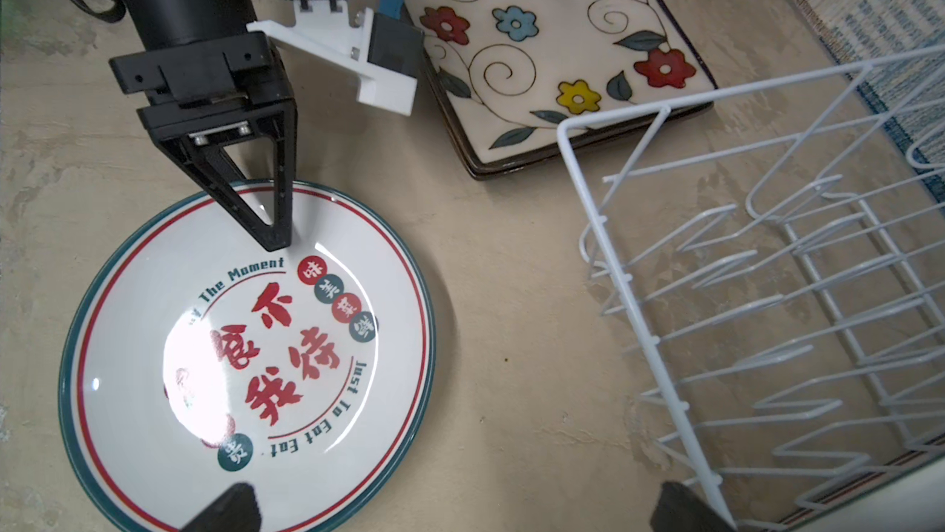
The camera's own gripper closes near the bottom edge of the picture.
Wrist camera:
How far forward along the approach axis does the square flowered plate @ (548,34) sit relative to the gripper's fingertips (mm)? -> Around 317 mm forward.
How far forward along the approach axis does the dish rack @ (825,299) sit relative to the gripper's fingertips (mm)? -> Around 221 mm forward.
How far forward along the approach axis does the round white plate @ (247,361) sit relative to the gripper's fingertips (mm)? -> Around 140 mm forward.
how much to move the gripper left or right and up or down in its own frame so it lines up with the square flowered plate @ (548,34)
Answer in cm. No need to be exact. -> The gripper should go 7 cm right and 11 cm up.
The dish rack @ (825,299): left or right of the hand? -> right
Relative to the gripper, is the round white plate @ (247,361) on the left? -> Yes.
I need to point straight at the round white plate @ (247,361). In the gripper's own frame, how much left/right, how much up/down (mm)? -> The in-plane displacement from the gripper axis to the round white plate @ (247,361) amounts to 130 mm left and 65 mm down.
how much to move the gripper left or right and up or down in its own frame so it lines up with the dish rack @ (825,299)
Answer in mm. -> To center the dish rack @ (825,299) on the tool axis, the gripper moves 287 mm right and 68 mm down.
